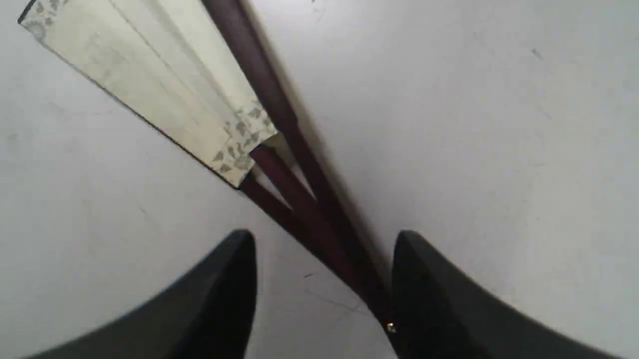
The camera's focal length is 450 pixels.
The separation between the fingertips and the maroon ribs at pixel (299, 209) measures 0.127 m.
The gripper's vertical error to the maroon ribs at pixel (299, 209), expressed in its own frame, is 0.042 m down.
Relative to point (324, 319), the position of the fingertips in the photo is higher.
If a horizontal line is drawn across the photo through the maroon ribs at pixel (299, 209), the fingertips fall below it.
